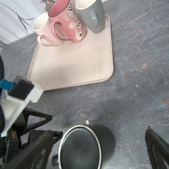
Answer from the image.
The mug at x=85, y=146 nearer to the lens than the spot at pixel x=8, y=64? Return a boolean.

True

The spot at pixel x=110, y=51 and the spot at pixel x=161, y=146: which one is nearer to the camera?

The spot at pixel x=161, y=146 is the nearer one.

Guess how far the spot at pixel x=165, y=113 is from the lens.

The camera is 7.4 inches from the spot at pixel x=165, y=113.

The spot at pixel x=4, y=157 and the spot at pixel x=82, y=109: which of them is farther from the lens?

The spot at pixel x=82, y=109 is more distant.

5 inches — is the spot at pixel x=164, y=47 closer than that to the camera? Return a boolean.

False

